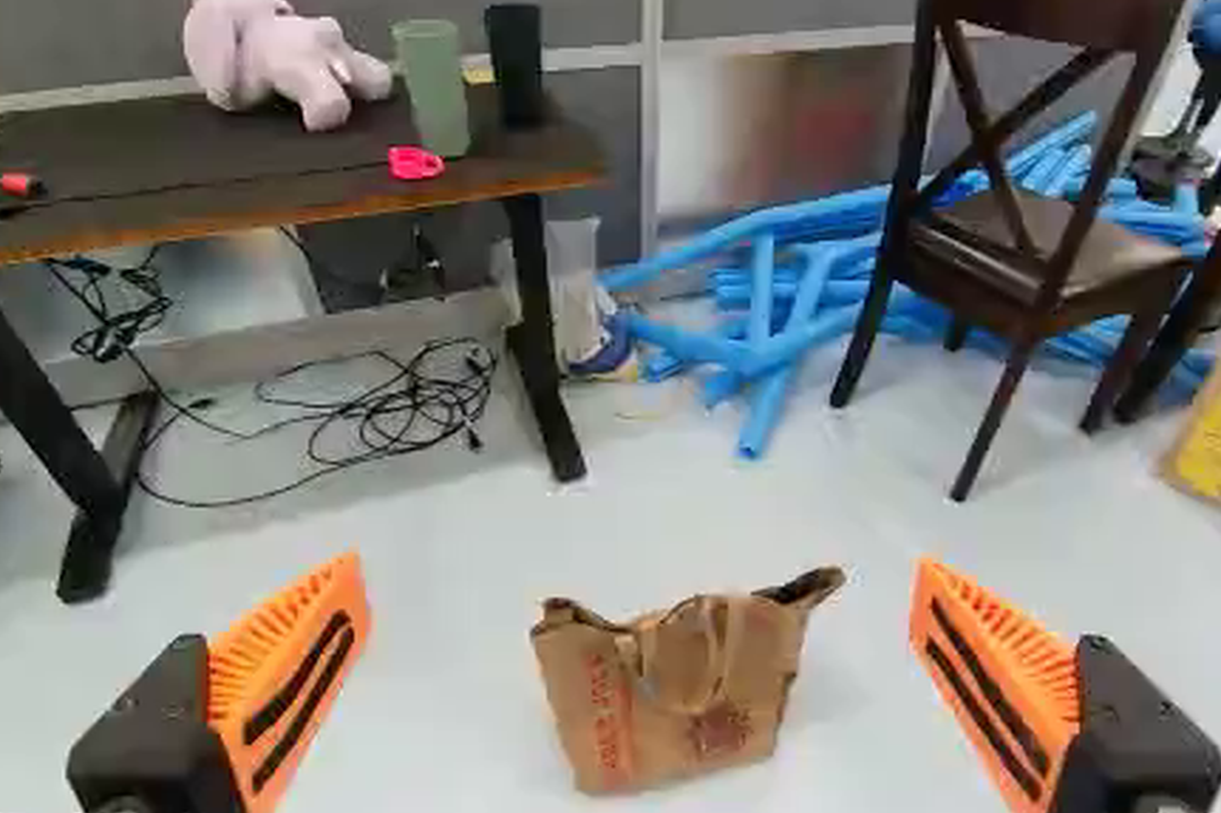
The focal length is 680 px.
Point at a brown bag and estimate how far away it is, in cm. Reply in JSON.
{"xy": [678, 701], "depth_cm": 87.5}
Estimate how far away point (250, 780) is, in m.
0.124
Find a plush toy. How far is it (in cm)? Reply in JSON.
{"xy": [284, 60], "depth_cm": 107.6}
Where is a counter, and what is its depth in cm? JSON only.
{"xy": [304, 199], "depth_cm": 90.8}
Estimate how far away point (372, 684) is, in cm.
106.0
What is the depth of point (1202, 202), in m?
2.164
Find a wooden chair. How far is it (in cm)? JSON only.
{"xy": [1015, 247], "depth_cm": 110.3}
